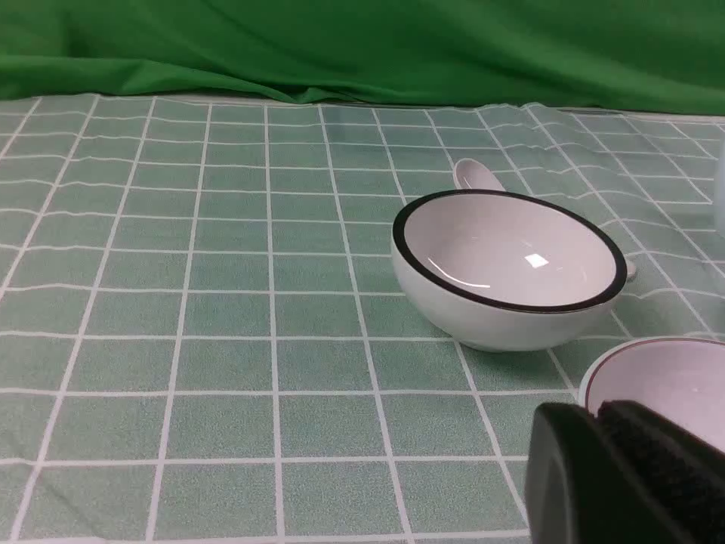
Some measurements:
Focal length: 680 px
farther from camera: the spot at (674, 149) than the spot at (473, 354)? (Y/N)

Y

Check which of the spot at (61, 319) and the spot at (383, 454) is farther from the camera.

spot at (61, 319)

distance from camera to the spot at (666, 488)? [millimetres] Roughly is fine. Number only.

93

